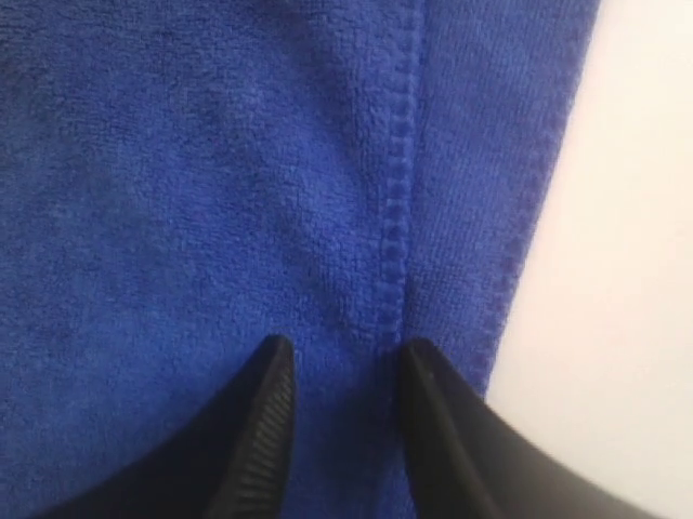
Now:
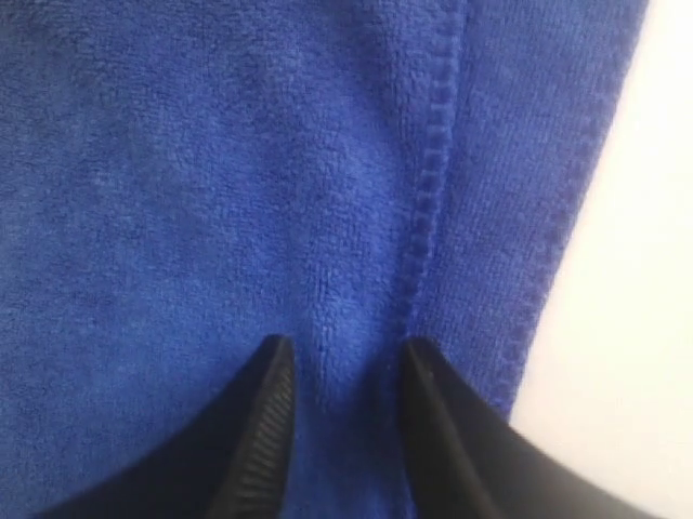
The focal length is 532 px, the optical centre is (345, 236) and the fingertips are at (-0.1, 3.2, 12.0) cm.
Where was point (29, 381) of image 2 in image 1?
out of view
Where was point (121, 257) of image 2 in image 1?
[78, 289]
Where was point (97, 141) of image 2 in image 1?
[56, 173]
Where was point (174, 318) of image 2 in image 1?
[131, 350]
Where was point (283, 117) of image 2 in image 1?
[244, 152]
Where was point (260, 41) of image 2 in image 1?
[220, 79]
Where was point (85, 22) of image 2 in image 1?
[44, 58]
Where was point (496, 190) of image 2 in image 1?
[452, 220]
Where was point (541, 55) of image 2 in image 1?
[490, 93]
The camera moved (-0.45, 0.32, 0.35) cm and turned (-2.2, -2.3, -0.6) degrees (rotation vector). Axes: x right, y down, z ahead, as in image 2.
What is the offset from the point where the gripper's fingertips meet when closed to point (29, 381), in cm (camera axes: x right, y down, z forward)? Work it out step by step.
In image 1: out of view, so can't triangulate
Depth by eye ≈ 12.5 cm
Right of the camera = (x - centre x) · depth / focal length = (29 - 345) · 12.5 / 532 = -7.4 cm
Down from the camera = (y - centre y) · depth / focal length = (381 - 236) · 12.5 / 532 = 3.4 cm
From the fingertips = (right, down, depth) - fingertips = (-7.4, 3.4, 12.5) - (-0.1, 3.2, 12.0) = (-7.3, 0.2, 0.5) cm
Between the fingers? no
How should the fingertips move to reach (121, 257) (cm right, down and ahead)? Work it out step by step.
In image 1: (78, 289)
Lens distortion: small, but the point shifts too little to triangulate reliably
Depth by eye ≈ 12.3 cm
Right of the camera = (x - centre x) · depth / focal length = (121 - 345) · 12.3 / 532 = -5.2 cm
Down from the camera = (y - centre y) · depth / focal length = (257 - 236) · 12.3 / 532 = 0.5 cm
From the fingertips = (right, down, depth) - fingertips = (-5.2, 0.5, 12.3) - (-0.1, 3.2, 12.0) = (-5.1, -2.7, 0.3) cm
Between the fingers? no
